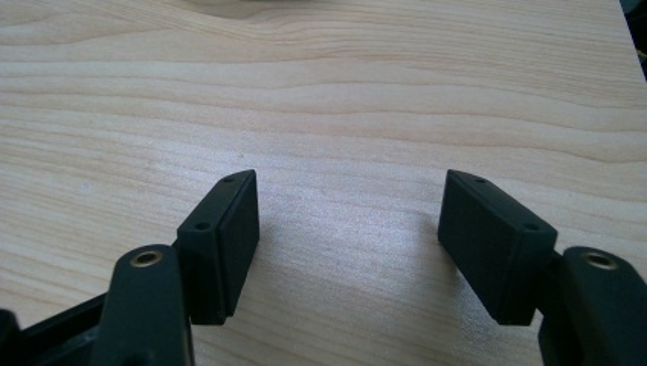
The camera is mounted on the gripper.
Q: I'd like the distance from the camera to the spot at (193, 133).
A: About 0.132 metres
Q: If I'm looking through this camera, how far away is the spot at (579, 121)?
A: About 0.136 metres
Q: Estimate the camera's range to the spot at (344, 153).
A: About 0.128 metres
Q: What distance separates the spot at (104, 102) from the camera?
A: About 0.139 metres
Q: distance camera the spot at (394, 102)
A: About 0.139 metres
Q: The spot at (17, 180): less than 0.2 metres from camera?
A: Yes
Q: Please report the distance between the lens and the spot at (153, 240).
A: About 0.113 metres
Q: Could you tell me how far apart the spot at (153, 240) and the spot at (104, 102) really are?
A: About 0.068 metres
